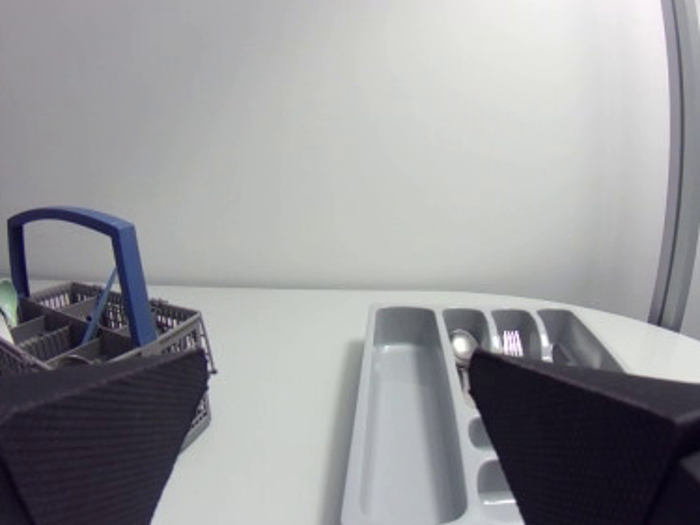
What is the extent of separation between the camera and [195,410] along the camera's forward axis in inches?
3.62

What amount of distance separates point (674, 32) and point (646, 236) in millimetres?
472

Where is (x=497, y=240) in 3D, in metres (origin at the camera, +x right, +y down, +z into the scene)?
(0.291, -0.043, 0.803)

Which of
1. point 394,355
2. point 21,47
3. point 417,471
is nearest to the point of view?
point 417,471

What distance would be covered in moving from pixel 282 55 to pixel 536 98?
1.627ft

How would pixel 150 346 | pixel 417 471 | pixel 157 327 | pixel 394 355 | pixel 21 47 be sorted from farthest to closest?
pixel 21 47 → pixel 394 355 → pixel 157 327 → pixel 417 471 → pixel 150 346

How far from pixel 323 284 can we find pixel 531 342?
1.440 ft

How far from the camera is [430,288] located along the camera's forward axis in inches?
32.72

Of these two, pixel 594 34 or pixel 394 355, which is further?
pixel 594 34

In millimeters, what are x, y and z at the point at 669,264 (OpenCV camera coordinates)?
(546, 7, 577)

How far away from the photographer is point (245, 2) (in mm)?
688

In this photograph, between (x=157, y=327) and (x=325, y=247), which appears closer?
(x=157, y=327)

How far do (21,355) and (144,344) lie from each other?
0.10 meters

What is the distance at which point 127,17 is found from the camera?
27.02 inches

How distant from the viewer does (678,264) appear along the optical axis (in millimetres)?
558

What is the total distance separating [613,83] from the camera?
714 millimetres

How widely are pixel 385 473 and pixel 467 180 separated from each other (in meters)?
0.59

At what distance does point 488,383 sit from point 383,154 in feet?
2.33

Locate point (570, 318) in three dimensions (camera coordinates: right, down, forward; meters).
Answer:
(0.297, 0.077, 0.516)

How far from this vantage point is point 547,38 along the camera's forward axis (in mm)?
698

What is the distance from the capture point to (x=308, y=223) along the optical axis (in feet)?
2.62

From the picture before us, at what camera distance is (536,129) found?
0.75m

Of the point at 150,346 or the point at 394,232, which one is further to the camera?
the point at 394,232
